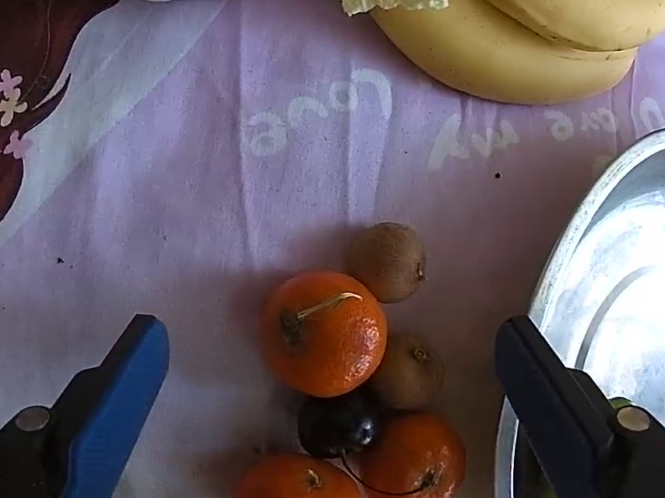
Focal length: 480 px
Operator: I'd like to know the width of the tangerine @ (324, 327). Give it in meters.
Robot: 0.035 meters
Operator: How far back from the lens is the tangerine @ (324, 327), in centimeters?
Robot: 12.6 centimeters
